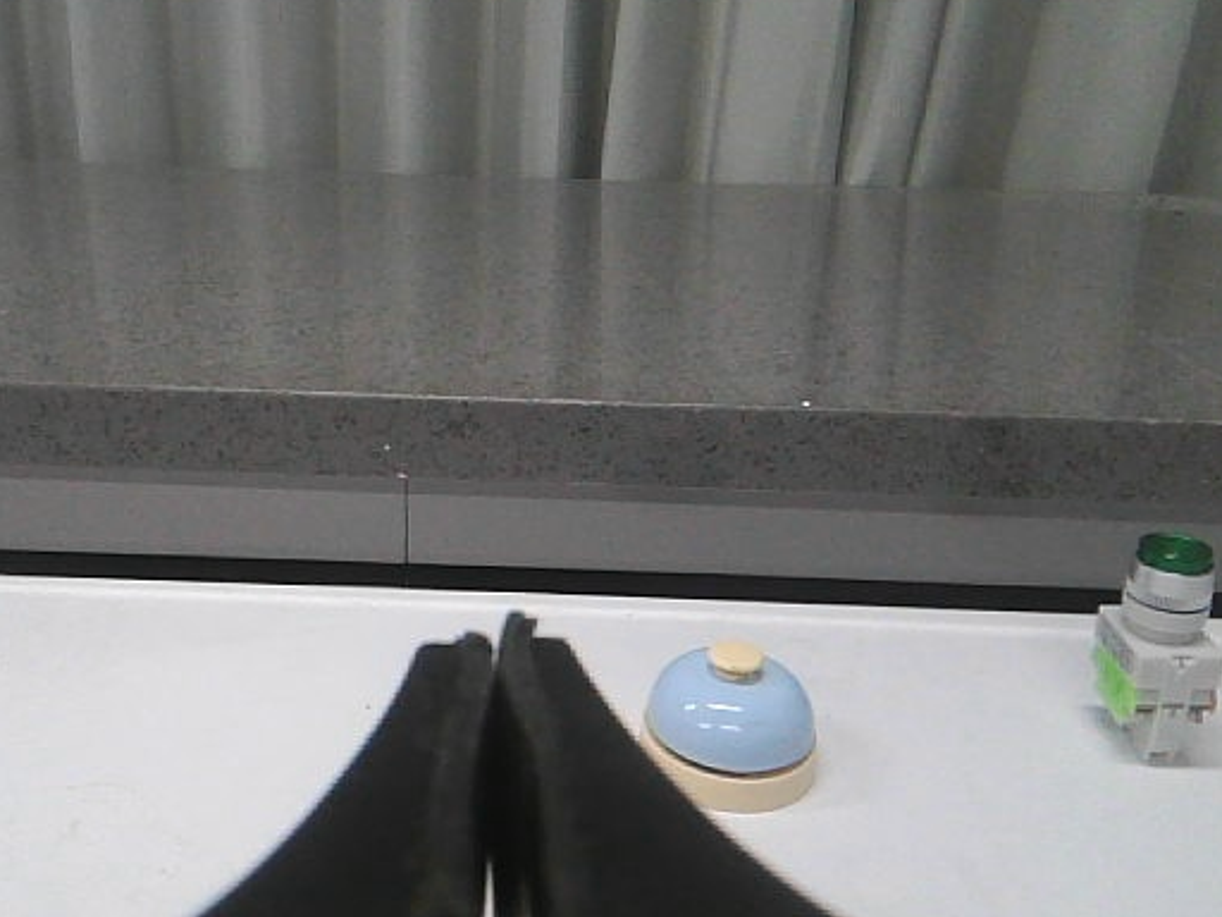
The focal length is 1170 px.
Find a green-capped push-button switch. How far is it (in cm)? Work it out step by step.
Pixel: (1161, 679)
Opposite edges: (1157, 533), (1157, 765)
Span in the image = 765 - 533 = 232 px
True span ~ 8.8 cm
Distance = focal length * true span / span in the image = 1170 * 8.8 / 232 = 44.4 cm
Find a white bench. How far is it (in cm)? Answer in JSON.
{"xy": [10, 760], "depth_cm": 42.9}
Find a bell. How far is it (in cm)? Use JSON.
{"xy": [731, 727], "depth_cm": 40.7}
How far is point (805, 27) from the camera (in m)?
1.005
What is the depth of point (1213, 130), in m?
1.096
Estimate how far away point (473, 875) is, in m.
0.085
